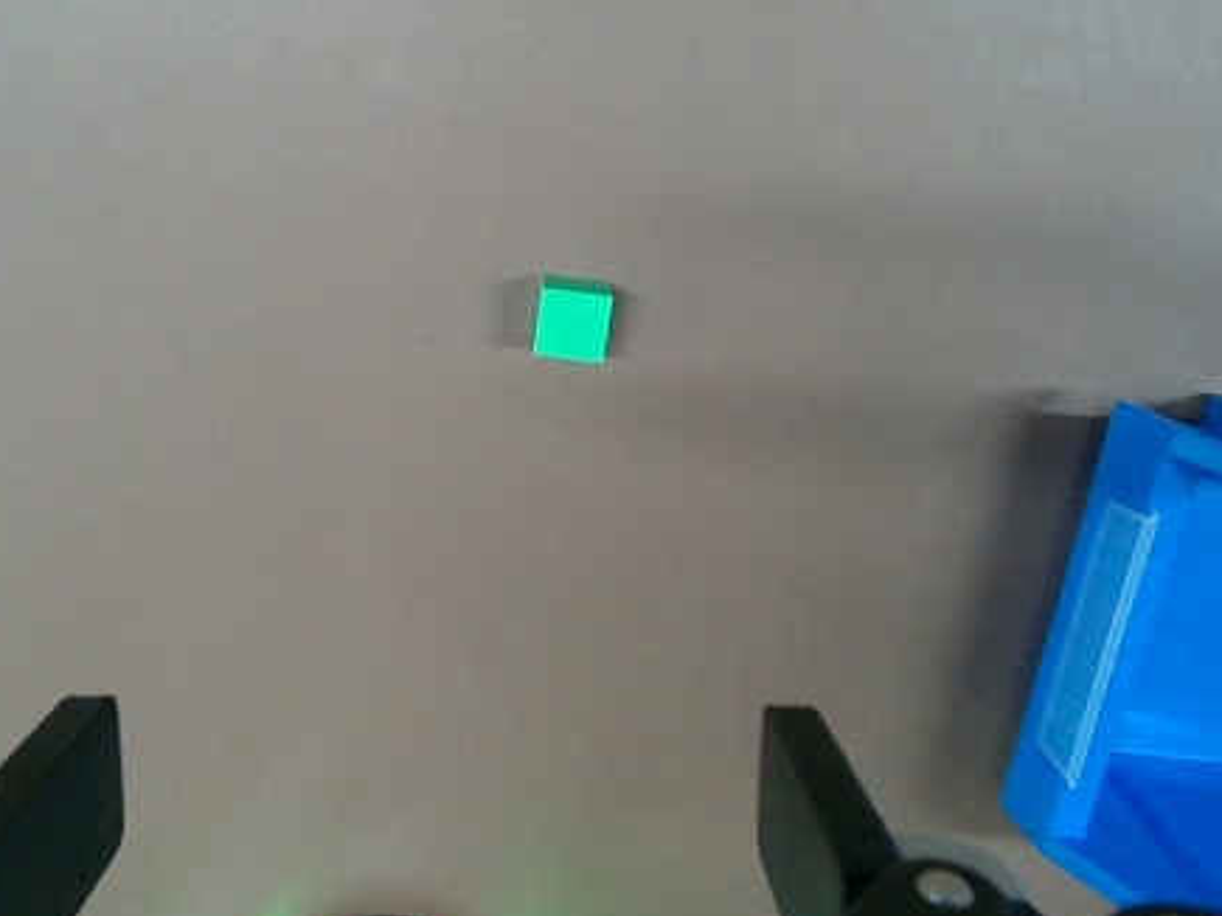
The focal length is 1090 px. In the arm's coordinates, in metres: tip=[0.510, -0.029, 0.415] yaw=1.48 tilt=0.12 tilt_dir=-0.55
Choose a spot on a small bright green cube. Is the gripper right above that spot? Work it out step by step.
Small bright green cube: pixel (574, 307)
Going straight down, the gripper lands at: (532, 332)
Error right in the picture ≈ 0.022 m
Error up in the picture ≈ 0.015 m
Picture right, in the arm's axes = (cos(yaw), sin(yaw)) = (cos(1.48), sin(1.48)) = (0.091, 0.996)
Picture up, in the arm's axes = (-sin(yaw), cos(yaw)) = (-0.996, 0.091)
Move = error right × picture right + error up × picture up = 0.022 × (0.091, 0.996) + 0.015 × (-0.996, 0.091) = (-0.013, 0.023) m
Goal = tip + move = (0.510, -0.029) + (-0.013, 0.023) = (0.497, -0.006) m
Length of the move = √((-0.013)² + 0.023²) = 0.026 m
Lined up (within 0.02 m)? 0.026 ≥ 0.02, so no
